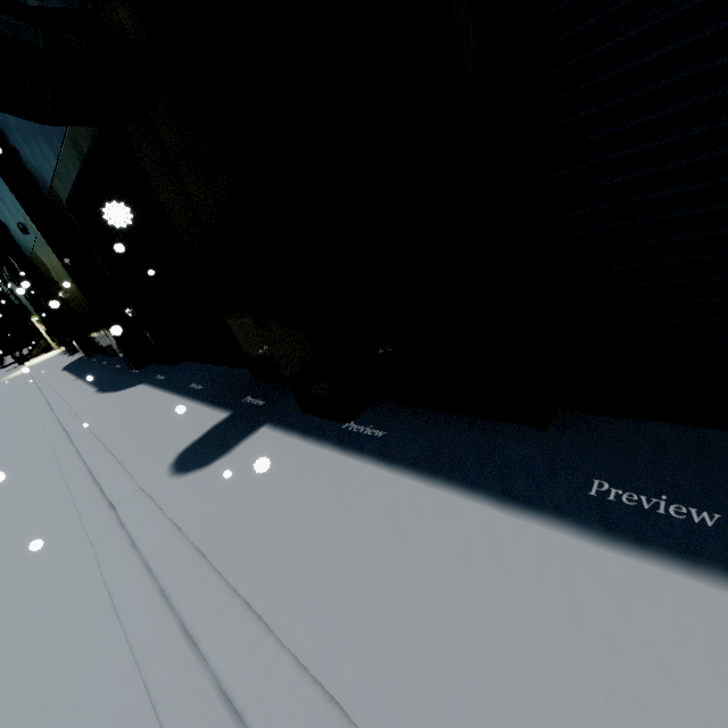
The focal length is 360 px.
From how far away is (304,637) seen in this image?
2295 mm

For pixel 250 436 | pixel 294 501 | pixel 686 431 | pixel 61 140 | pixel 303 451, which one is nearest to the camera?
pixel 686 431

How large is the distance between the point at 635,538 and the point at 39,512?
25.4ft

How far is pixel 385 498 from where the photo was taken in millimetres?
3082

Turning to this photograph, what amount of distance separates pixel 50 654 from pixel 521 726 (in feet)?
12.9

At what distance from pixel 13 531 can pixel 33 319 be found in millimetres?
30591

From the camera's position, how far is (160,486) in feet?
15.0

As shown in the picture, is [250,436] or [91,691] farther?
[250,436]

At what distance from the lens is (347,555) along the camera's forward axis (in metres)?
2.71

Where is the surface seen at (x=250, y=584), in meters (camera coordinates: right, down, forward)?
(-0.87, 1.69, 2.79)

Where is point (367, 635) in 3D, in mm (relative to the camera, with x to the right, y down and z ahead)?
(24, 1620, 2174)

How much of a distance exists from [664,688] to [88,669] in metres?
3.96

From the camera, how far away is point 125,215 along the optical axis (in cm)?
262

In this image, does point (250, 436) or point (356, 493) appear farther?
point (250, 436)

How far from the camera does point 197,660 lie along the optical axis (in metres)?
2.61

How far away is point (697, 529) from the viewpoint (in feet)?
6.75

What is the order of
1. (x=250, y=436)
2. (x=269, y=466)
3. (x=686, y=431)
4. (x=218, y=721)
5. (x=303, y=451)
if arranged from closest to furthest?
(x=218, y=721) < (x=686, y=431) < (x=269, y=466) < (x=303, y=451) < (x=250, y=436)

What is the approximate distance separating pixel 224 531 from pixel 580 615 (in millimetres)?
2877

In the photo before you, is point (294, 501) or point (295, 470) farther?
point (295, 470)

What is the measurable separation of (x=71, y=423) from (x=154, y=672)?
8.01 m

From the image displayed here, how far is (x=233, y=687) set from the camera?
2.15m

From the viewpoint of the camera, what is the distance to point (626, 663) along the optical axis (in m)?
1.67

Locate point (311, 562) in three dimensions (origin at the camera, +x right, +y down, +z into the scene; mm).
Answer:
(-404, 1516, 2779)
